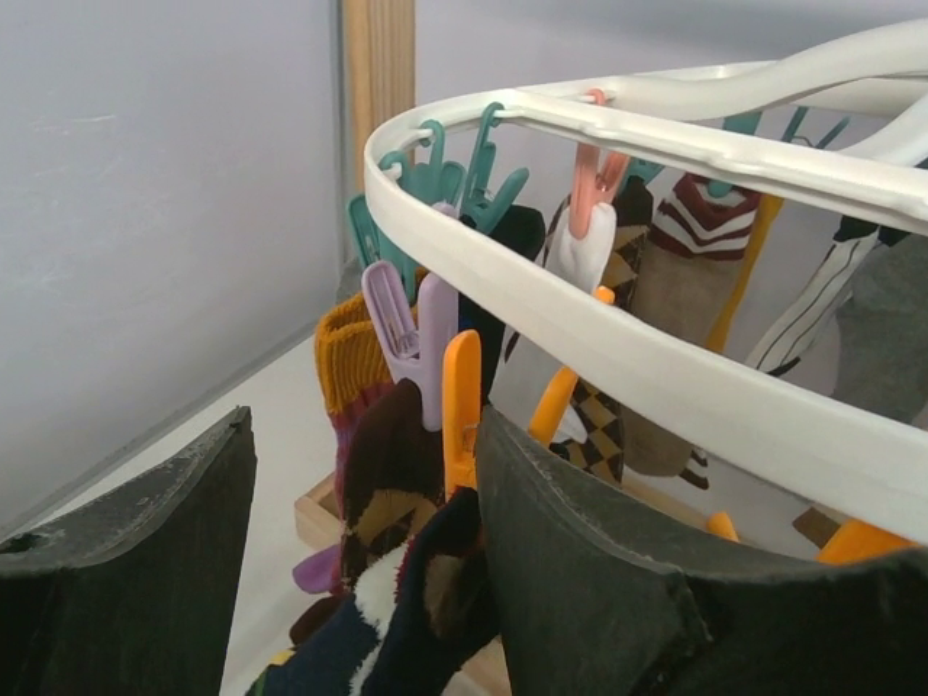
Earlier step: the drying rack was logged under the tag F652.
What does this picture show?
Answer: It shows socks hanging from colourful clips on a white plastic drying rack, with dark gripper fingers in the foreground.
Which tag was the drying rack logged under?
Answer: The drying rack was logged under the tag F652.
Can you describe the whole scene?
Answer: A white plastic drying rack with a curved rim holds patterned and plain socks on teal, lilac, orange and pink clips. Two dark gripper fingers reach in from the bottom of the view, with a dark sock hanging between them. Behind the rack are a pale wall and a strip of light wood.
how far ahead of the gripper tips is the lilac clip at column 398, row 311 along its axis
(in inches)
Answer: 2.3 inches ahead.
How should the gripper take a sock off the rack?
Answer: Squeeze the clip's two arms to open it before pulling the sock away gently.
For alignment with the lilac clip at column 398, row 311, is a left correction of the hand required?
Answer: No
